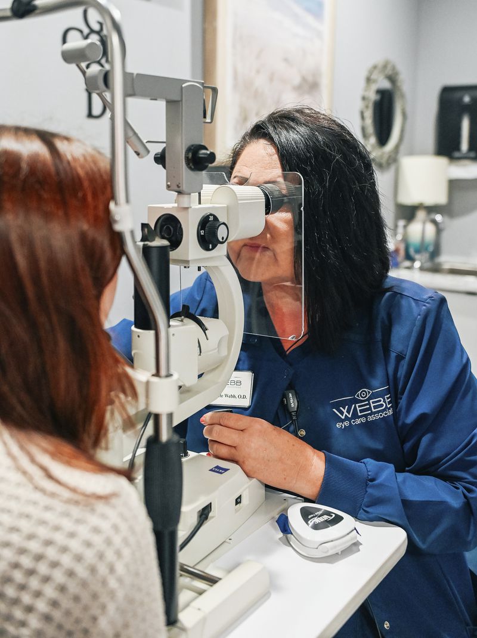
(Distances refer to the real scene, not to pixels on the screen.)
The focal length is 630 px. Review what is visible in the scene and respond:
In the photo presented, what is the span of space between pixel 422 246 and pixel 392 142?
586 mm

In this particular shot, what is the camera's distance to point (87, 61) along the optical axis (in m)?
0.67

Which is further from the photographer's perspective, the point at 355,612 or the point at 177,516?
the point at 355,612

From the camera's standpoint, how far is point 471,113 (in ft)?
11.1

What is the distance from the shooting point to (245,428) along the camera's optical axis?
107 centimetres

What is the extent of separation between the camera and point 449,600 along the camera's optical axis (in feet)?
3.73

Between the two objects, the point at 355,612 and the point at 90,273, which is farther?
the point at 355,612

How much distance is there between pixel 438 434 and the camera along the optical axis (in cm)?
112

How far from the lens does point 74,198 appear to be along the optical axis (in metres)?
0.63

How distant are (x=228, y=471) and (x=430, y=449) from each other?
1.22ft

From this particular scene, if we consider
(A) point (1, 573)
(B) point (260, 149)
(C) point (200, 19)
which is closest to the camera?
(A) point (1, 573)

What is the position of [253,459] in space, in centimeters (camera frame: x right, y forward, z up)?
(2, 104, -23)

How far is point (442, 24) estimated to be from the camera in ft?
11.3

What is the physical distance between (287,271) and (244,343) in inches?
7.9

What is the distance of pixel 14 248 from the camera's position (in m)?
0.59

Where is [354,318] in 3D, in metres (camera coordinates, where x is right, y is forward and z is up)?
(0.23, 1.26, 0.00)

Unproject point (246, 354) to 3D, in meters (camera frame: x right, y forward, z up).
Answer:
(0.02, 1.29, -0.07)

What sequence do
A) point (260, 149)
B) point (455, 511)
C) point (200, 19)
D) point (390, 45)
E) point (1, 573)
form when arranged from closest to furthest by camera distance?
point (1, 573) → point (455, 511) → point (260, 149) → point (200, 19) → point (390, 45)

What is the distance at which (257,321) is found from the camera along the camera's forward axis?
119 cm

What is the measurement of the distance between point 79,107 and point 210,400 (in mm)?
1113

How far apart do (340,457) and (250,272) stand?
1.21ft

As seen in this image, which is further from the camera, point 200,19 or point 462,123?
point 462,123

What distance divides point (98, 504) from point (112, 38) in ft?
1.37
